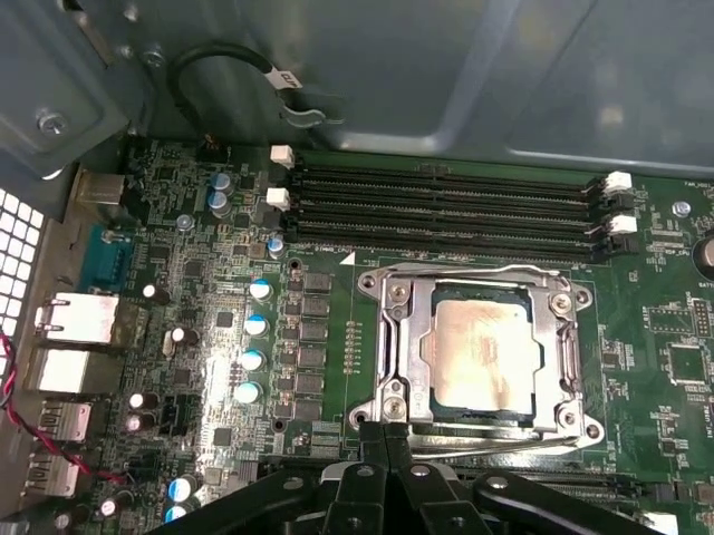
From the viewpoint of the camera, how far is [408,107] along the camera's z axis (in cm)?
18.2

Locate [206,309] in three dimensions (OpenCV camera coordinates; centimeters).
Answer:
(-6.1, 1.5, 18.4)

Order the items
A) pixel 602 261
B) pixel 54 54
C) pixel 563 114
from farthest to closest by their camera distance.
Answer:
pixel 602 261 > pixel 563 114 > pixel 54 54

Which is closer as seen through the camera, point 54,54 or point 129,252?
point 54,54

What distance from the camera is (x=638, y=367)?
0.612ft

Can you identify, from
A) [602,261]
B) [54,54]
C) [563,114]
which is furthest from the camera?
[602,261]

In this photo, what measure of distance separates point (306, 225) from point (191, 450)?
10.1 cm

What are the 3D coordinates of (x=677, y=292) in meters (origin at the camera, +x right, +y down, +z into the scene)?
(0.145, 0.009, 0.196)

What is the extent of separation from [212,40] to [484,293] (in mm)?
143

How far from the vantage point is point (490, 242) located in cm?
19.5

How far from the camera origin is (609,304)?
0.633ft

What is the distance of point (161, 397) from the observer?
0.174 metres

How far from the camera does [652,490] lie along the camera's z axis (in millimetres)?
157

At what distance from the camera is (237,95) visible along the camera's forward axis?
175 mm

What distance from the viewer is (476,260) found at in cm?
19.5

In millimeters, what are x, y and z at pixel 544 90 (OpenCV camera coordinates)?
(71, -67, 163)

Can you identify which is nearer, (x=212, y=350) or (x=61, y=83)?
(x=61, y=83)

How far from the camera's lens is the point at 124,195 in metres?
0.172

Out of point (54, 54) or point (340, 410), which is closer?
point (54, 54)

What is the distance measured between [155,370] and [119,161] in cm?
9.5

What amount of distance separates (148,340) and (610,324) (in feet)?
0.641

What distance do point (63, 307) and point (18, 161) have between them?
0.050 m

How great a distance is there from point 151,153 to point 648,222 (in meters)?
0.233
